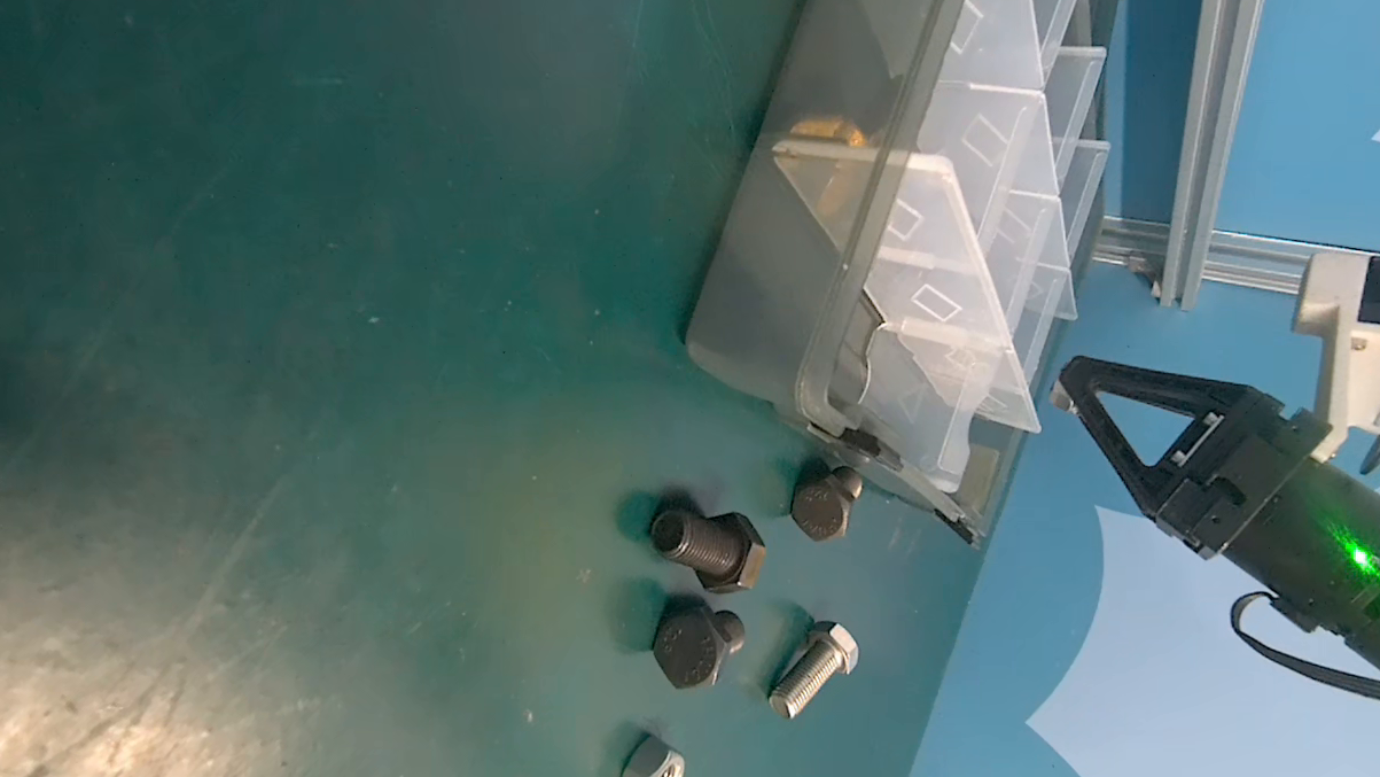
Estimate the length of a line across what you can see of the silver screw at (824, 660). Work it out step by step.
Real size ≈ 4.7 cm
Edge pixels: (788, 718), (845, 629)
Apparent size = √((845 − 788)² + (718 − 629)²) = 106 px
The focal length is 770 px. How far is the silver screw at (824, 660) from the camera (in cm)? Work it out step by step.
Depth = focal length × real size ÷ apparent size = 770 × 4.7 ÷ 106 = 34.1 cm
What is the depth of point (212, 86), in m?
0.111
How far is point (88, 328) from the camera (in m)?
0.107
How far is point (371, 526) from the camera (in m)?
0.154
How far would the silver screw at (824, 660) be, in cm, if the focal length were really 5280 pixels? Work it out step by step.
Depth = focal length × real size ÷ apparent size = 5280 × 4.7 ÷ 106 = 234.1 cm
